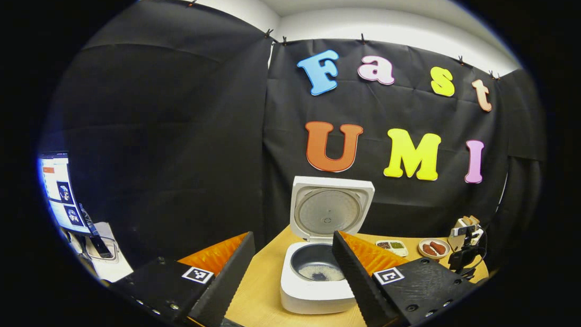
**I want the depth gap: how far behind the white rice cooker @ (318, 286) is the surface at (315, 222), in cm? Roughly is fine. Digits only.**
20

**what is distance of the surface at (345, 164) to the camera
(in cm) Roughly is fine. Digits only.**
85

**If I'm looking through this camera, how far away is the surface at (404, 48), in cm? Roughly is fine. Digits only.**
62

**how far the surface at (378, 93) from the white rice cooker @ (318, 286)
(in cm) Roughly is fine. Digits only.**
97

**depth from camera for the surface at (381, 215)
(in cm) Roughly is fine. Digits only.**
77

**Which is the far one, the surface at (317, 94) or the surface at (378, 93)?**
surface at (317, 94)

